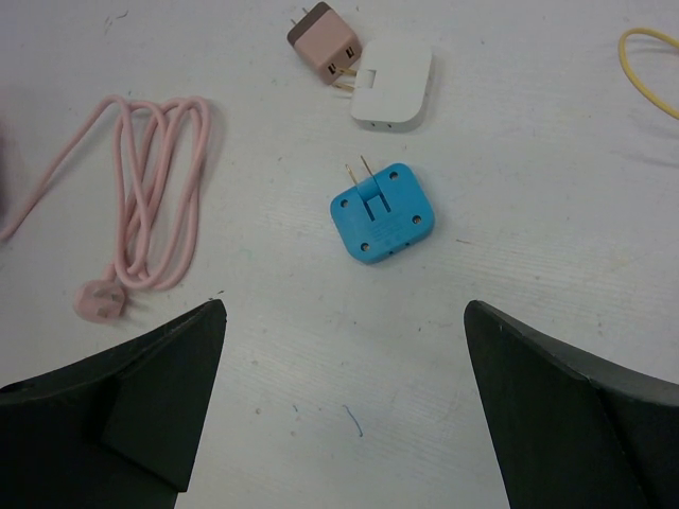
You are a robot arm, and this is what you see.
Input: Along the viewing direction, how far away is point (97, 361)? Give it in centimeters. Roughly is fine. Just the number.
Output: 9
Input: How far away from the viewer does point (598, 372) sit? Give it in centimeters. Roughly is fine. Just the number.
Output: 8
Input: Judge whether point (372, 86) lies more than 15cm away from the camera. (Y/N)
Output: Y
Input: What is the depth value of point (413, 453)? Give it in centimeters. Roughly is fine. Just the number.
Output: 27
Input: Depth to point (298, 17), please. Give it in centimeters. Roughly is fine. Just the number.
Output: 35
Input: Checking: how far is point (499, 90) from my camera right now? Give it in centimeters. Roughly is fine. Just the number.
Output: 29
